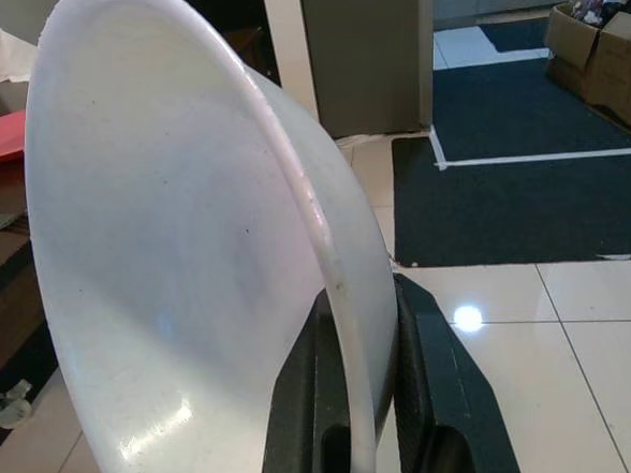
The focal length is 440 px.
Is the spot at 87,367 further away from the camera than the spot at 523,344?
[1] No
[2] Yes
[1]
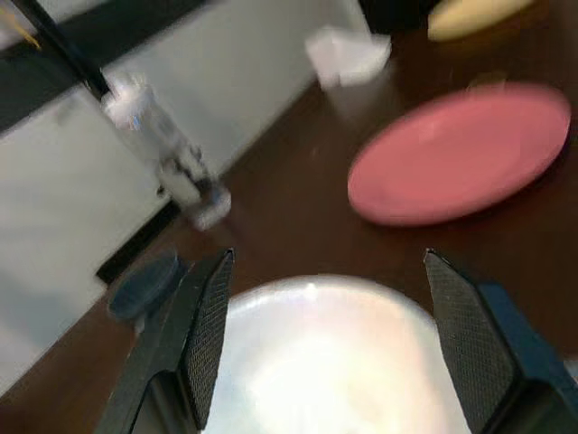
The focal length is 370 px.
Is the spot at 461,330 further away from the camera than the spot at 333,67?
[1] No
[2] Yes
[1]
